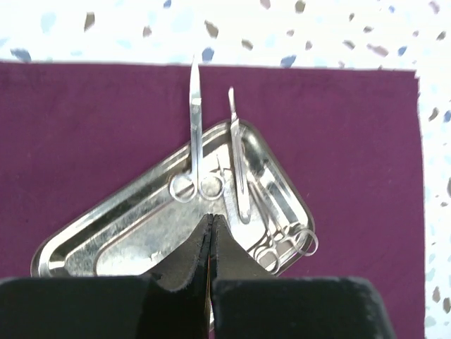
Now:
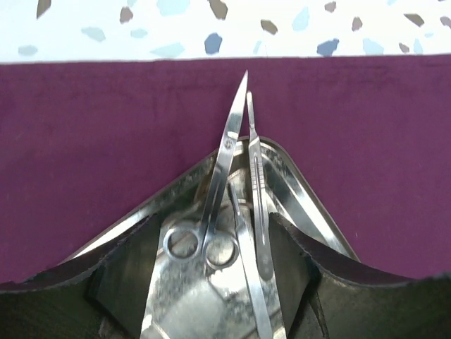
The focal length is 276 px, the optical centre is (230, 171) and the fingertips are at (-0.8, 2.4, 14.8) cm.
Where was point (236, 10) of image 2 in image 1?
[225, 32]
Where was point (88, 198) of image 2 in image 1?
[116, 159]
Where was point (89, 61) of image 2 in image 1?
[121, 62]
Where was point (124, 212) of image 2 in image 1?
[143, 169]
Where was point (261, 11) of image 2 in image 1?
[242, 33]
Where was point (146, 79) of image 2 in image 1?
[160, 77]
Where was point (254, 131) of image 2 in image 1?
[234, 116]
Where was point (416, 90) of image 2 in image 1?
[350, 93]
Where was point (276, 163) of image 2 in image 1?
[251, 140]
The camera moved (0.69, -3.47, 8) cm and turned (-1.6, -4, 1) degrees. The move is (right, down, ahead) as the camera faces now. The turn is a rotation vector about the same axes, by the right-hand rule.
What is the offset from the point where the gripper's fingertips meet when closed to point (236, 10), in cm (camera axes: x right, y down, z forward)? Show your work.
In image 1: (225, 32)
Lens distortion: small
Corrected for the turn = (225, 32) rotated by (1.6, 4, -1) degrees = (242, 22)
Shift in y = 22 − 10 = 12 px
Pixels from centre = 22 − 171 = -149 px
Depth = (focal length × move down − pixels from centre × move ahead) ÷ shift = (276 × (-3.47) − (-149) × 8) ÷ 12 = (-957.72 − (-1192)) ÷ 12 = 234.28 ÷ 12 = 19.5 cm
Right of the camera = (x − centre x) × depth ÷ focal length = (236 − 230) × 19.5 ÷ 276 = 0.4 cm
Down from the camera = (y − centre y) × depth ÷ focal length = (10 − 171) × 19.5 ÷ 276 = -11.4 cm
From the fingertips = (right, down, depth) − fingertips = (0.4, -11.4, 19.5) − (-0.8, 2.4, 14.8) = (1.2, -13.8, 4.7) cm
Between the fingers? no
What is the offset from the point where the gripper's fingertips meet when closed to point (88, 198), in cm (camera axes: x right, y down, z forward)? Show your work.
In image 1: (116, 159)
Lens distortion: small
Corrected for the turn = (116, 159) rotated by (1.6, 4, -1) degrees = (138, 153)
Shift in x = 138 − 88 = 50 px
Pixels from centre = 138 − 230 = -92 px
Depth = (focal length × move right − pixels from centre × move ahead) ÷ shift = (276 × 0.69 − (-92) × 8) ÷ 50 = (190.44 − (-736)) ÷ 50 = 926.44 ÷ 50 = 18.5 cm
Right of the camera = (x − centre x) × depth ÷ focal length = (88 − 230) × 18.5 ÷ 276 = -9.5 cm
Down from the camera = (y − centre y) × depth ÷ focal length = (198 − 171) × 18.5 ÷ 276 = 1.8 cm
From the fingertips = (right, down, depth) − fingertips = (-9.5, 1.8, 18.5) − (-0.8, 2.4, 14.8) = (-8.7, -0.6, 3.7) cm
Between the fingers? no
